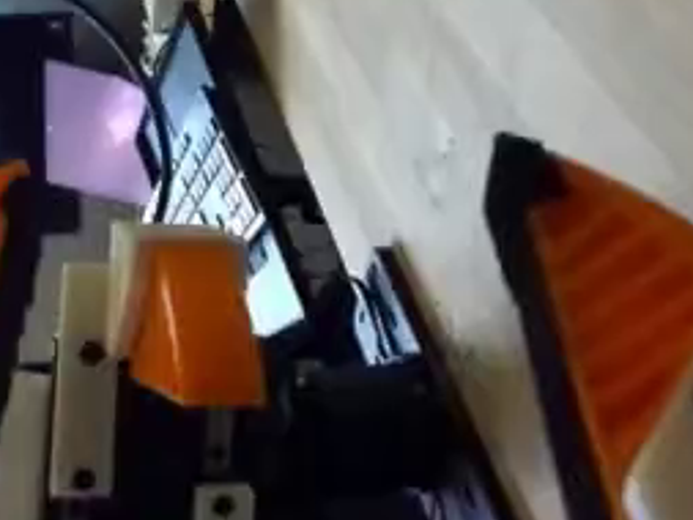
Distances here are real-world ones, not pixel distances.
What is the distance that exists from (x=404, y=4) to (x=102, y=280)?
0.930ft

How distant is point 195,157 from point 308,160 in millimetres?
266

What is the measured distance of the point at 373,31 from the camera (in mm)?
575

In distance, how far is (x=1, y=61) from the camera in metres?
2.156

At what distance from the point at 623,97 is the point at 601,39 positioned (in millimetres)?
25

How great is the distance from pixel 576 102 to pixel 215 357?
0.214 m

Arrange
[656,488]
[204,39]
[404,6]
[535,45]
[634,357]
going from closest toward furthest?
[656,488] → [634,357] → [535,45] → [404,6] → [204,39]

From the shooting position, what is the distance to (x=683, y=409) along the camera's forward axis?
0.539 ft

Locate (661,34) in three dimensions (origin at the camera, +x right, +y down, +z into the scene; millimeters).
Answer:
(105, -77, 344)

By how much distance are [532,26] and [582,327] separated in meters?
0.264

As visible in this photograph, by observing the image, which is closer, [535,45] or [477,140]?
[535,45]

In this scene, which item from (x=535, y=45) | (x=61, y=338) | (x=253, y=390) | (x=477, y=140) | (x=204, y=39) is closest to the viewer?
(x=253, y=390)

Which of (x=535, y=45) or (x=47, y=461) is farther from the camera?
(x=535, y=45)

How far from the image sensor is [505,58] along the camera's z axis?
438 millimetres

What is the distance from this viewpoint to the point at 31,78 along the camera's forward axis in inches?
87.11

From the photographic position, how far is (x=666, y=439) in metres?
0.159

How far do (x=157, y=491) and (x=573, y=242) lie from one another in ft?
0.619

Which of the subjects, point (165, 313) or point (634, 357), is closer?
point (634, 357)

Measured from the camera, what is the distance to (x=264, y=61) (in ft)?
2.588

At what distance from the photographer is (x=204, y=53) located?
83.0cm

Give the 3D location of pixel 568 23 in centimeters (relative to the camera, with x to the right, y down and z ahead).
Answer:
(8.5, -9.2, 39.2)

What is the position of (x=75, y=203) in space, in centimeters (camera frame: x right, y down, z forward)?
(-68.8, -14.1, 248.6)

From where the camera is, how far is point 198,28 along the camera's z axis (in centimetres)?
83.6
